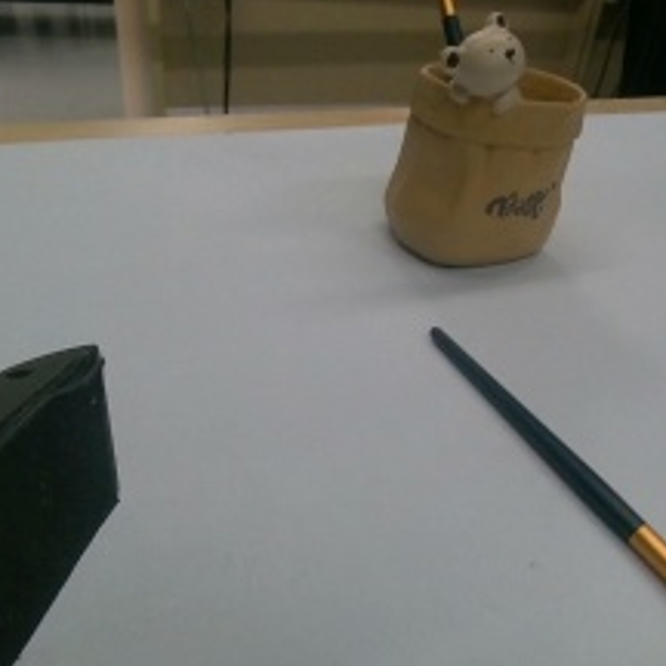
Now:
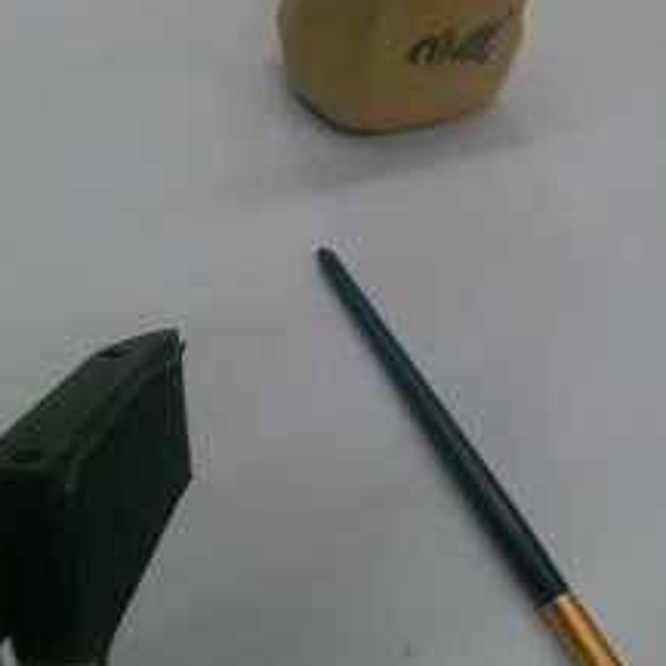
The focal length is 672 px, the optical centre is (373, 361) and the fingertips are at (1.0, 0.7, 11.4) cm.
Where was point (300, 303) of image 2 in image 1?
[419, 362]
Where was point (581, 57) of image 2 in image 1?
[602, 227]
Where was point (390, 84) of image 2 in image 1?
[472, 229]
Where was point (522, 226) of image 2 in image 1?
[576, 325]
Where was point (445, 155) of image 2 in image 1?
[511, 282]
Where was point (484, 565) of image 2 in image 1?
[578, 515]
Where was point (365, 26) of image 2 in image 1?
[457, 186]
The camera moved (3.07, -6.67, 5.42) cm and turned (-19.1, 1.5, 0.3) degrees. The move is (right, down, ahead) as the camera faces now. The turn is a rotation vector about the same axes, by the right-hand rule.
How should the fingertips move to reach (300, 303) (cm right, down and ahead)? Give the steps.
Match in image 1: (419, 362)
Lens distortion: small
Without the rotation = (419, 362) rotated by (19.1, -1.5, -0.3) degrees = (403, 129)
Parallax in y = 129 - 303 = -174 px
Pixels from centre = 129 - 361 = -232 px
Depth = (focal length * move down - pixels from centre * move ahead) / parallax = (672 * (-6.67) - (-232) * 5.42) / (-174) = (-4482.24 - (-1257.44)) / (-174) = -3224.8 / (-174) = 18.5 cm
Right of the camera = (x - centre x) * depth / focal length = (300 - 373) * 18.5 / 672 = -2.0 cm
Down from the camera = (y - centre y) * depth / focal length = (303 - 361) * 18.5 / 672 = -1.6 cm
Offset = (right, down, depth) - fingertips = (-2.0, -1.6, 18.5) - (1.0, 0.7, 11.4) = (-3.0, -2.3, 7.1) cm
Is that point where the fingertips would close? no
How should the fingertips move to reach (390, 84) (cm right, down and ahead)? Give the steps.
Match in image 1: (472, 229)
Lens distortion: small
Without the rotation = (472, 229) rotated by (19.1, -1.5, -0.3) degrees = (465, -30)
Parallax in y = -30 - 84 = -114 px
Pixels from centre = -30 - 361 = -391 px
Depth = (focal length * move down - pixels from centre * move ahead) / parallax = (672 * (-6.67) - (-391) * 5.42) / (-114) = (-4482.24 - (-2119.22)) / (-114) = -2363.02 / (-114) = 20.7 cm
Right of the camera = (x - centre x) * depth / focal length = (390 - 373) * 20.7 / 672 = 0.5 cm
Down from the camera = (y - centre y) * depth / focal length = (84 - 361) * 20.7 / 672 = -8.5 cm
Offset = (right, down, depth) - fingertips = (0.5, -8.5, 20.7) - (1.0, 0.7, 11.4) = (-0.5, -9.2, 9.3) cm
Is that point where the fingertips would close? no
